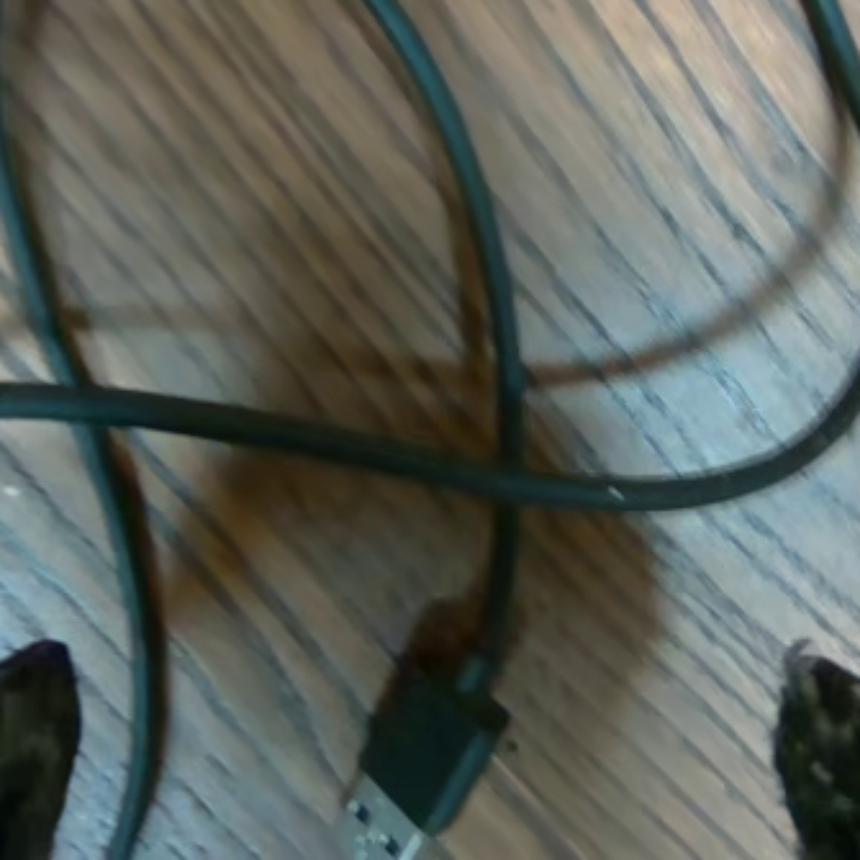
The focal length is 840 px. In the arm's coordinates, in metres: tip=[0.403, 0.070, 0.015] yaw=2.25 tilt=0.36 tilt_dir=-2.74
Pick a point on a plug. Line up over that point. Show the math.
Plug: pixel (440, 722)
Spot straight below the gripper: (416, 627)
Error right in the picture ~ 0.003 m
Error up in the picture ~ -0.011 m
Picture right, in the arm's axes = (cos(yaw), sin(yaw)) = (cos(2.25), sin(2.25)) = (-0.628, 0.778)
Picture up, in the arm's axes = (-sin(yaw), cos(yaw)) = (-0.778, -0.628)
Move = error right * picture right + error up * picture up = 0.003 * (-0.628, 0.778) + (-0.011) * (-0.778, -0.628) = (0.007, 0.009) m
Goal = tip + move = (0.403, 0.070) + (0.007, 0.009) = (0.410, 0.079) m
Distance to move = sqrt(0.007**2 + 0.009**2) = 0.011 m
Lined up to begin with (within 0.02 m)? 0.011 < 0.02, so yes
